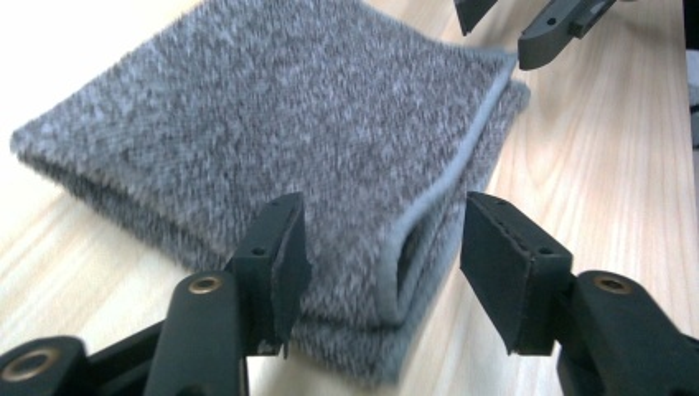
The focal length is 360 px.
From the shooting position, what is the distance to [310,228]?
0.104 meters

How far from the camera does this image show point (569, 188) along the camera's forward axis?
0.157 m

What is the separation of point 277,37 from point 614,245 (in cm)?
16.5

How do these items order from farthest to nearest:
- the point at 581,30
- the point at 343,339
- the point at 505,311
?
1. the point at 581,30
2. the point at 343,339
3. the point at 505,311

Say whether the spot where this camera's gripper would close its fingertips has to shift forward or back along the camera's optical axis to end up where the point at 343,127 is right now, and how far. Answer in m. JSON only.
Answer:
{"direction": "forward", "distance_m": 0.020}

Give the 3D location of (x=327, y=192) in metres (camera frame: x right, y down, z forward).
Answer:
(-0.007, -0.002, 0.113)

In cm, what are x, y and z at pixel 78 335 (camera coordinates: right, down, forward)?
(-8.1, 4.1, 10.6)

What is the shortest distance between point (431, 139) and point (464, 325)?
0.069m

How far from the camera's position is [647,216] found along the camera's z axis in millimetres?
155

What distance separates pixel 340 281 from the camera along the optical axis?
0.315 ft

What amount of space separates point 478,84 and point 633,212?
0.088 meters

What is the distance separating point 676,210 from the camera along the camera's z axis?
0.159m

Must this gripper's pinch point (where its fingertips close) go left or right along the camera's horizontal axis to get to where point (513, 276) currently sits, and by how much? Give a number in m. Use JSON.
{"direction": "right", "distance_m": 0.022}

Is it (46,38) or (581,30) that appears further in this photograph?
(46,38)

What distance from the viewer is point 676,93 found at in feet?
0.661

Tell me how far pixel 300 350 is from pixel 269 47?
116 mm

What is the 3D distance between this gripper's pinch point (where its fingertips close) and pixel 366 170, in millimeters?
19

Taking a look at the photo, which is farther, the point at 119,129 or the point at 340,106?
the point at 340,106

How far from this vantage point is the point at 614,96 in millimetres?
193

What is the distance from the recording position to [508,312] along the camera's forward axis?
71 mm

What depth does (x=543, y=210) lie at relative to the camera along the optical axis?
150mm

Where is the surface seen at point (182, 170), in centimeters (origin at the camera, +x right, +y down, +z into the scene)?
(-4.8, -0.8, 10.2)

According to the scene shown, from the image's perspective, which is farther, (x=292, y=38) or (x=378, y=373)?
(x=292, y=38)

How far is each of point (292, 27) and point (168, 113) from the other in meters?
0.076

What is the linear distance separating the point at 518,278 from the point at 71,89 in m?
0.181

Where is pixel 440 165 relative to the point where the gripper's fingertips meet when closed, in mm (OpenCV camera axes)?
(24, -19, 18)

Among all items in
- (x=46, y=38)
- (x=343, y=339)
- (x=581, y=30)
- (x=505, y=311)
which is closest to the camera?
(x=505, y=311)
